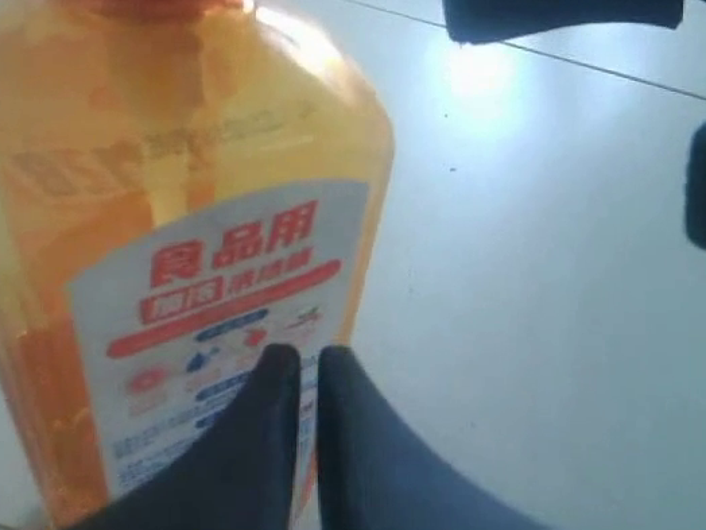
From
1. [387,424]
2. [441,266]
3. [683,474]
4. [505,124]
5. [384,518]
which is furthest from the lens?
[505,124]

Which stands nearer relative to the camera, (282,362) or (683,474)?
(282,362)

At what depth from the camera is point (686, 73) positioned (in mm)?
584

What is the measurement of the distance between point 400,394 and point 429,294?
0.067m

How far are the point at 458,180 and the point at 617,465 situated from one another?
0.648 feet

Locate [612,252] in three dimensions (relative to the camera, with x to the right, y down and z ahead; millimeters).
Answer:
(156, -8, 410)

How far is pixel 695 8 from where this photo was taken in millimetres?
687

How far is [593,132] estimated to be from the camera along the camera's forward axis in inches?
19.60

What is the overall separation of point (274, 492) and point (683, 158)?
1.630 ft

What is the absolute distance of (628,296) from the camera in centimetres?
38.8

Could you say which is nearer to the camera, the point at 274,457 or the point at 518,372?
the point at 274,457

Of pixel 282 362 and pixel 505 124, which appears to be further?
pixel 505 124

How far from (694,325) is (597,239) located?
72mm

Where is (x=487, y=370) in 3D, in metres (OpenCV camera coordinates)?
(0.066, 0.052, 0.337)

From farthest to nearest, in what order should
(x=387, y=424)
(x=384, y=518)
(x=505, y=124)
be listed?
(x=505, y=124) > (x=387, y=424) > (x=384, y=518)

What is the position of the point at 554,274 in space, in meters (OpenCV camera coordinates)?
(0.116, 0.005, 0.391)

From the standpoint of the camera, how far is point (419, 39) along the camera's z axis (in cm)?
55.9

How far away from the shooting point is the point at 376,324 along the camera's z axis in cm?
34.6

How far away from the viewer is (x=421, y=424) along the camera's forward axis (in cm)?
31.1

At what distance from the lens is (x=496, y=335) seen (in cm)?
35.3

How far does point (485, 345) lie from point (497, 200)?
11.8 centimetres

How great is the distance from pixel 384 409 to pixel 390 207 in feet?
1.066

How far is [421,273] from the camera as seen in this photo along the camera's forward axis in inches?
14.78
